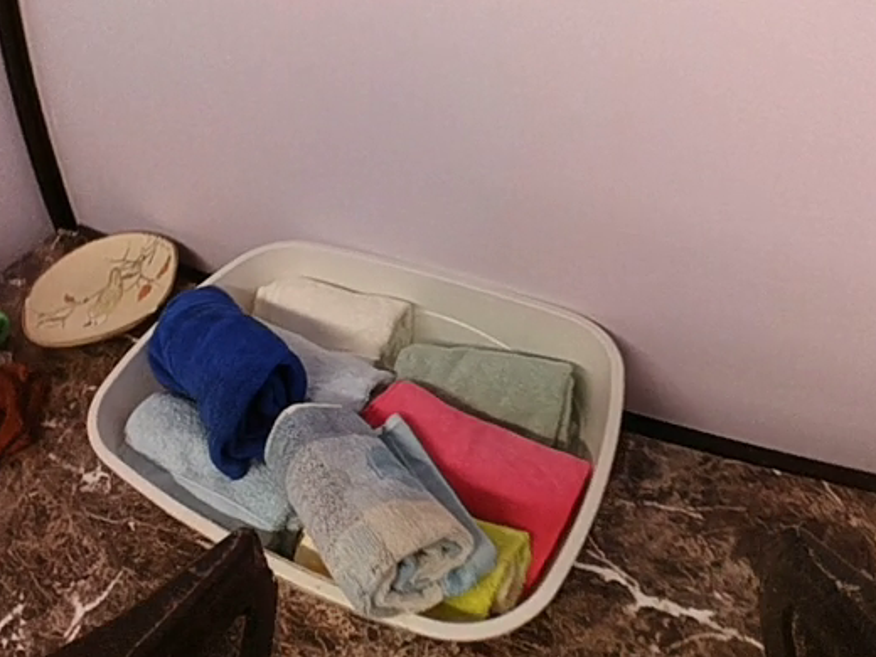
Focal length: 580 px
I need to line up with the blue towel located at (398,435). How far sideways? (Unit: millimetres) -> left 74 millimetres
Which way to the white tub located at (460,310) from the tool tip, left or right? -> left
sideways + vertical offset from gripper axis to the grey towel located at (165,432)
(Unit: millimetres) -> left 241 millimetres, down 154 millimetres
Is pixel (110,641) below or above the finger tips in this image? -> below
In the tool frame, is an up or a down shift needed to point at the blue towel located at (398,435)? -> down
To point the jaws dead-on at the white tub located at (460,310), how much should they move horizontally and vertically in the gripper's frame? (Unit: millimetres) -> left 47 millimetres, down 145 millimetres
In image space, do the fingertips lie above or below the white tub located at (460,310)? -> below
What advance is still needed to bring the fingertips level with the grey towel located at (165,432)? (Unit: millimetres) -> roughly 196 millimetres
